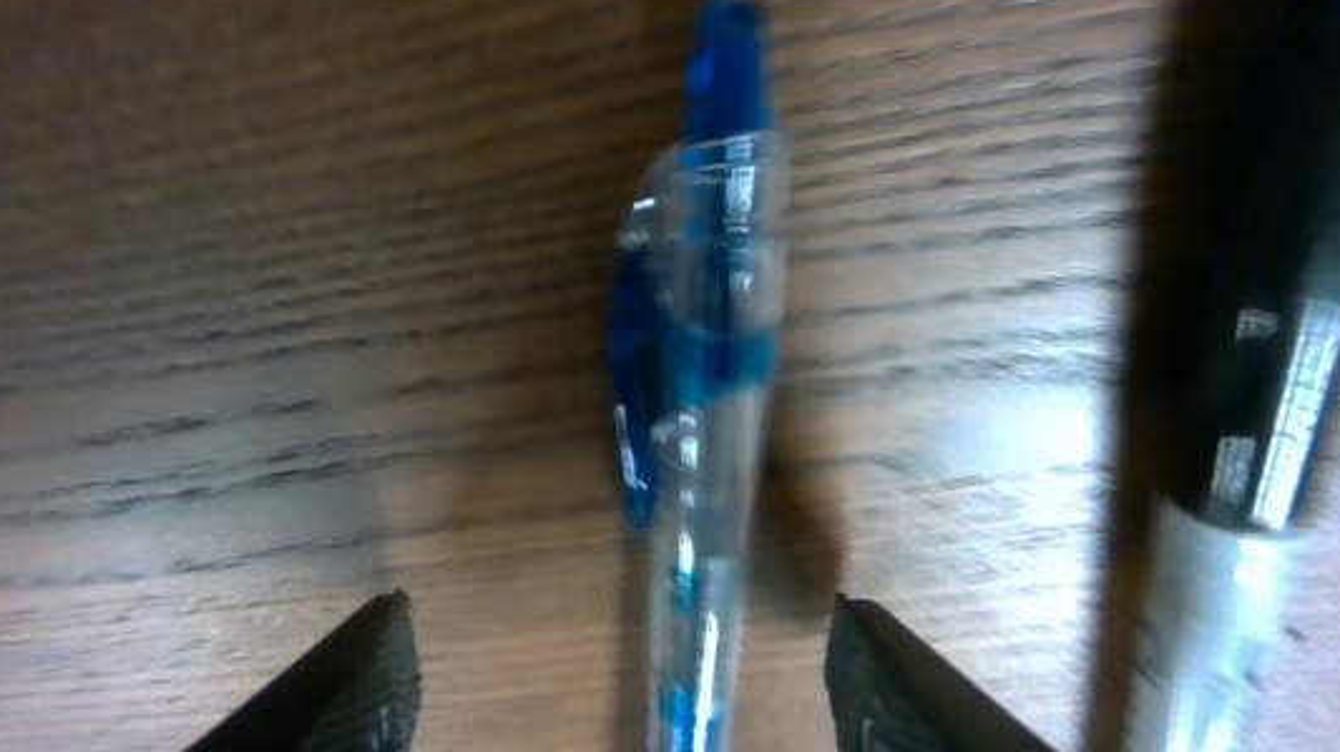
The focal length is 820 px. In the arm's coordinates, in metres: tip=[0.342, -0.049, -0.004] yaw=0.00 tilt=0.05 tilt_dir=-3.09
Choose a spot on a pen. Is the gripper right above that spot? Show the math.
Pen: at (1301, 152)
Spot straight below the gripper: (628, 588)
Offset right in the image: about 0.057 m
Offset up in the image: about 0.057 m
Image right, in the arm's axes = (cos(yaw), sin(yaw)) = (cos(0.00), sin(0.00)) = (1.000, 0.000)
Image up, in the arm's axes = (-sin(yaw), cos(yaw)) = (0.000, 1.000)
Move = offset right * image right + offset up * image up = 0.057 * (1.000, 0.000) + 0.057 * (0.000, 1.000) = (0.057, 0.057) m
Goal = tip + move = (0.342, -0.049) + (0.057, 0.057) = (0.399, 0.008) m
Length of the move = sqrt(0.057^2 + 0.057^2) = 0.081 m
Lined up (within 0.02 m)? 0.081 >= 0.02, so no
